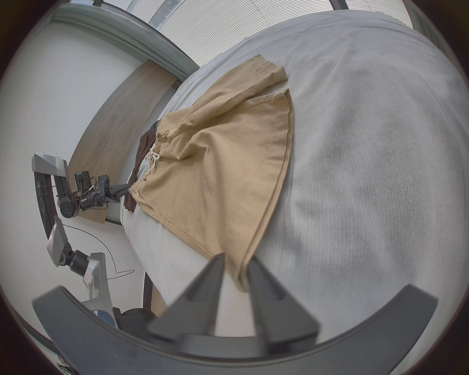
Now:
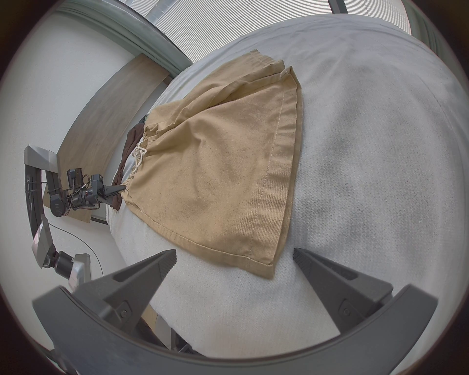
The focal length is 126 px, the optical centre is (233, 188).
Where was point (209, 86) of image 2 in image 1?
[216, 94]
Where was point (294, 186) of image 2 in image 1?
[289, 191]
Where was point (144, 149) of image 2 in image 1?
[157, 155]
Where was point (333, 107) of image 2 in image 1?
[330, 114]
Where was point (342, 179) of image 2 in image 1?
[335, 184]
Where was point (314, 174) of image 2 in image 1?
[309, 180]
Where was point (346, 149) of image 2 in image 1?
[340, 156]
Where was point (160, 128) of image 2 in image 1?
[170, 134]
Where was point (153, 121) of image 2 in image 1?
[164, 127]
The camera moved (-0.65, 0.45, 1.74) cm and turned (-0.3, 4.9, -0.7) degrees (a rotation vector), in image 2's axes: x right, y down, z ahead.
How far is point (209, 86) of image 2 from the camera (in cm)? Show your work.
Match in image 1: (216, 94)
Lens distortion: too large to triangulate
Depth by eye ≈ 23.4 cm
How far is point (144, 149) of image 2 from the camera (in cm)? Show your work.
Match in image 1: (157, 155)
Lens distortion: too large to triangulate
Depth by eye ≈ 32.8 cm
